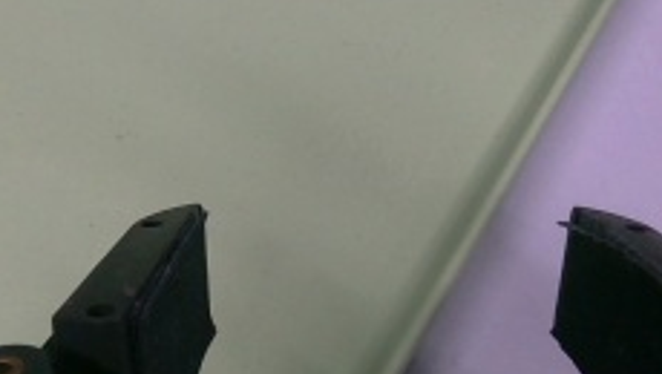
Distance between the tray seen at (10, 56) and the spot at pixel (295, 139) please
approximately 8 centimetres

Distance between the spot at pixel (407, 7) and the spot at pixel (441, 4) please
approximately 1 centimetre

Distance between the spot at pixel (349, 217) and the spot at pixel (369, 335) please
approximately 3 centimetres

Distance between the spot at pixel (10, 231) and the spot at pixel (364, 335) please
approximately 9 centimetres

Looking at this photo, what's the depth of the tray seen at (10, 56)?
approximately 17 centimetres

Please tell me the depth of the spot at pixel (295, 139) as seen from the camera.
approximately 16 centimetres

